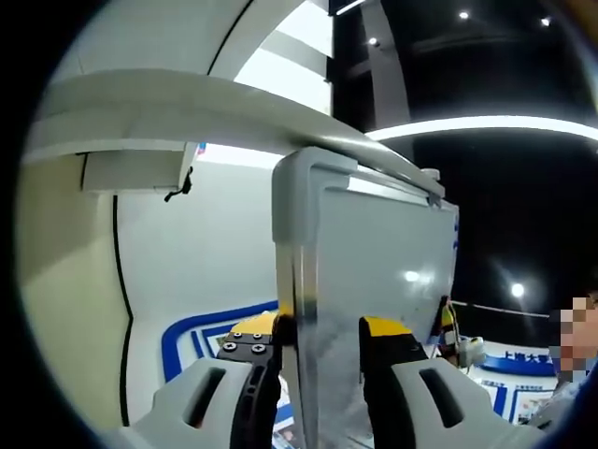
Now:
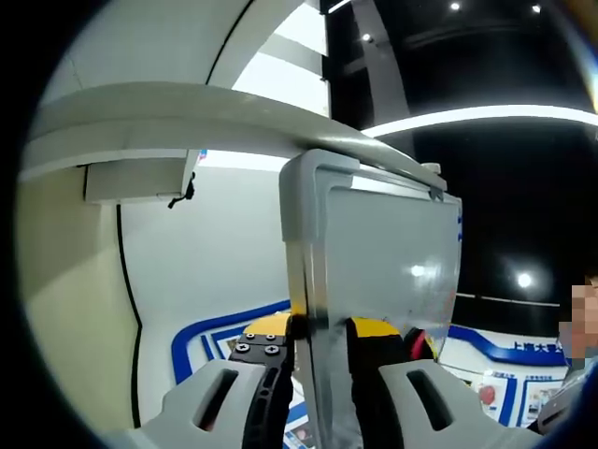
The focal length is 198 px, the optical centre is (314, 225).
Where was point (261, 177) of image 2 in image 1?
[257, 174]
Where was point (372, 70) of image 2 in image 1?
[376, 74]
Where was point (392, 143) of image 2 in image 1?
[393, 146]
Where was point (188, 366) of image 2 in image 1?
[177, 362]
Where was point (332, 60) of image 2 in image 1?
[337, 62]
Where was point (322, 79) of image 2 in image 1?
[326, 80]
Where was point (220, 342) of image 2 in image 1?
[209, 339]
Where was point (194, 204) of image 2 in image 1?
[190, 199]
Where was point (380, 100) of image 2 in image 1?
[382, 104]
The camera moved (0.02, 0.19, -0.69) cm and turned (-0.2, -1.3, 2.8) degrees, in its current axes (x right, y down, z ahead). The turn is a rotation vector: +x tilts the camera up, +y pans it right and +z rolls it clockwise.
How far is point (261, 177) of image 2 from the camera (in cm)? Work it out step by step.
In image 1: (257, 174)
Lens distortion: small
With the camera's turn undone = (257, 174) rotated by (0.2, 1.3, -2.8) degrees = (259, 176)
Parallax in x = 259 - 261 = -2 px, too small to triangulate
Depth ~ 187.7 cm
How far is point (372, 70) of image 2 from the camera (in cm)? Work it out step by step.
In image 1: (376, 74)
Lens distortion: too large to triangulate
Depth ~ 186.6 cm
